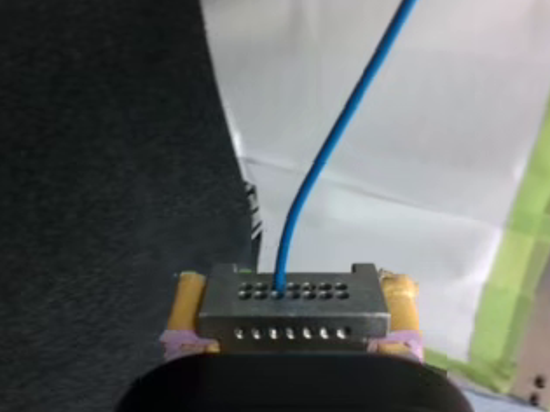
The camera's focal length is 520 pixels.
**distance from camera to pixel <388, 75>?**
429 mm or so.

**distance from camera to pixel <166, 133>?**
527 mm or so.

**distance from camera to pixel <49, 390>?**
424 mm or so.

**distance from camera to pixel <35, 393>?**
419 mm or so.

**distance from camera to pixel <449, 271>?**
502 mm or so.

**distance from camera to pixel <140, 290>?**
473 mm or so.

